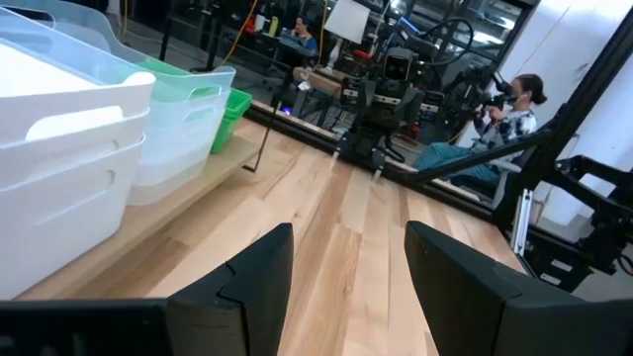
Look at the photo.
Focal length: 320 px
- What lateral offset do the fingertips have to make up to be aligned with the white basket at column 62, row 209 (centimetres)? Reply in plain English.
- Centering the tool tip on the white basket at column 62, row 209 calls for a sideways translation of 16.2 centimetres to the left.
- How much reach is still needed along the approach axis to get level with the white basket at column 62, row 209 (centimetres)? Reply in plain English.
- In the gripper's forward direction, the gap from the tips to the white basket at column 62, row 209 measures 7.3 centimetres.
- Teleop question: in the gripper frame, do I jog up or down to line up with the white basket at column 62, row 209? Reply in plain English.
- To aim directly at the white basket at column 62, row 209, the end effector must shift, in its own frame, down.
